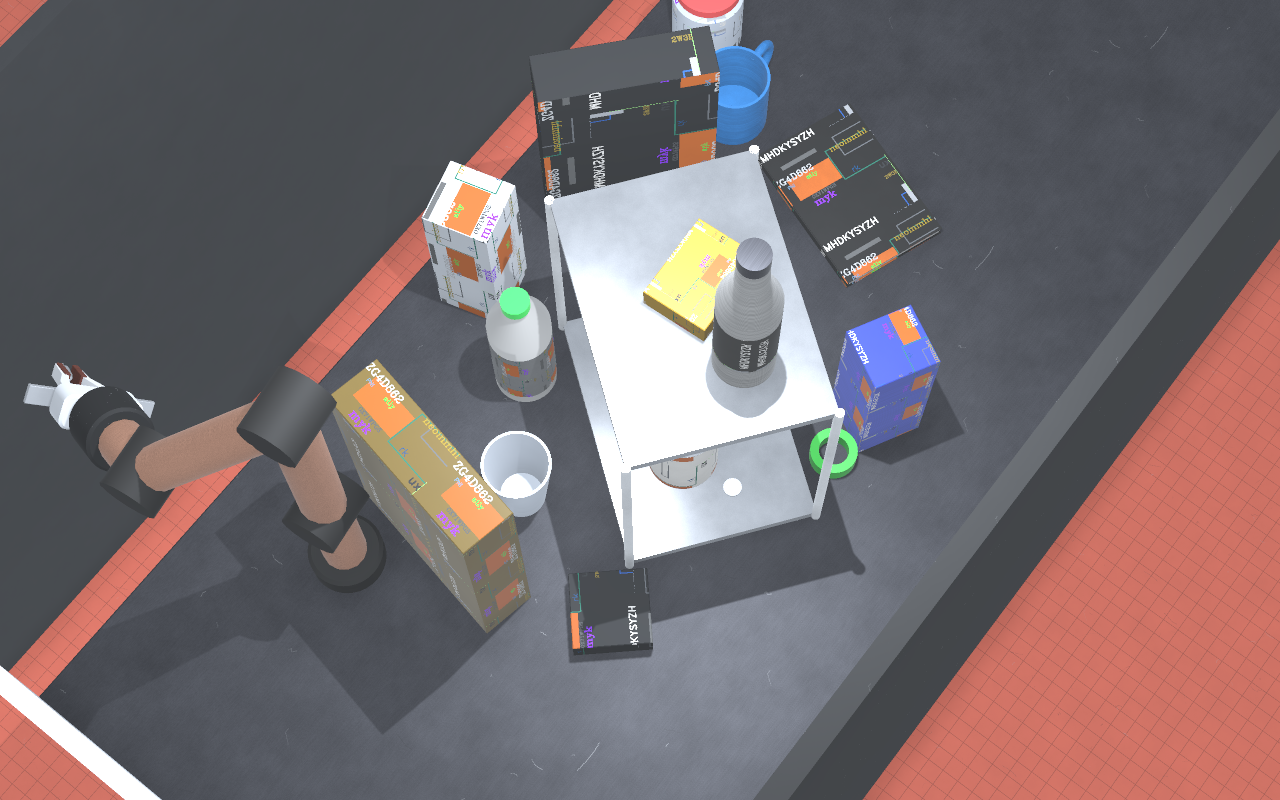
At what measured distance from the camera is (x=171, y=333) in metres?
2.78

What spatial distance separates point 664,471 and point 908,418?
263mm

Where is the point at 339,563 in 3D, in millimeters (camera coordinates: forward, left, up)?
(2164, 306, -166)

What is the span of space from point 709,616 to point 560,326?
0.36 meters

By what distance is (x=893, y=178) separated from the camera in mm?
2361

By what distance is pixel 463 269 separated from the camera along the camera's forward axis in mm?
2211

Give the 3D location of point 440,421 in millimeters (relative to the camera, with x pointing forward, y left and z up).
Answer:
(2278, 214, -23)

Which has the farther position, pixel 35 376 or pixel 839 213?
pixel 35 376

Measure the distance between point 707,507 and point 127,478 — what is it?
61.1cm

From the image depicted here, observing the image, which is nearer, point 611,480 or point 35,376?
point 611,480

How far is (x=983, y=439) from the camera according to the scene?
2.27 metres

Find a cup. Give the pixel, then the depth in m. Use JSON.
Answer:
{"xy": [518, 471], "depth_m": 2.248}

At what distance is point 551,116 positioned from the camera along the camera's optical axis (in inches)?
83.28

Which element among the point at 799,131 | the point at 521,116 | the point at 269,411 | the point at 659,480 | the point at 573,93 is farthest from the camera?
the point at 521,116

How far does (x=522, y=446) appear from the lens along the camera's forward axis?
7.200 feet

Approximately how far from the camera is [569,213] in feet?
6.61

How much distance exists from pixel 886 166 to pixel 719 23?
0.799ft

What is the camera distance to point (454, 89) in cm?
307.2
